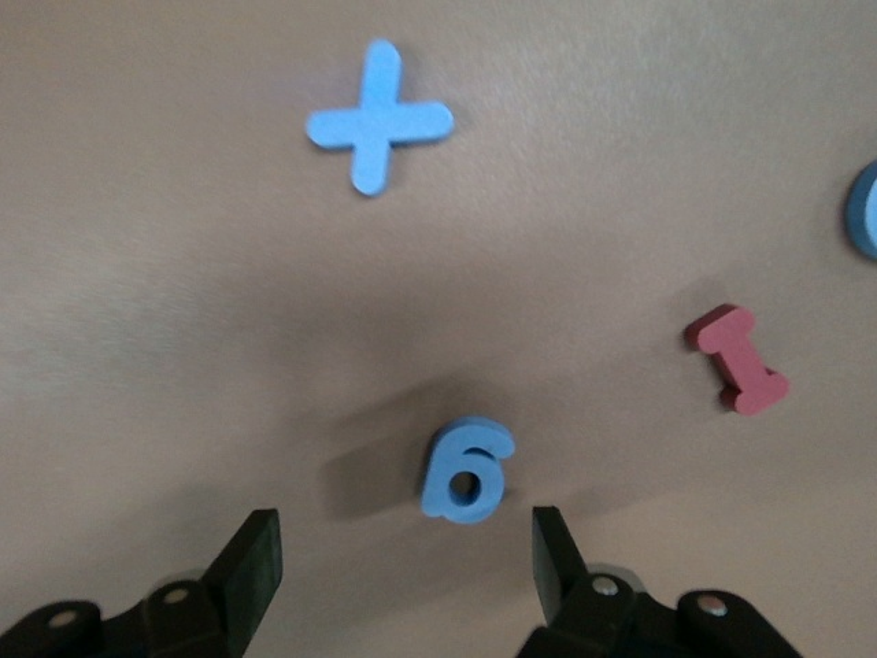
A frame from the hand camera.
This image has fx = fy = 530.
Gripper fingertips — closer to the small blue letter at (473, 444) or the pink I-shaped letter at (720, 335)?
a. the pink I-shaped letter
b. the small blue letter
b.
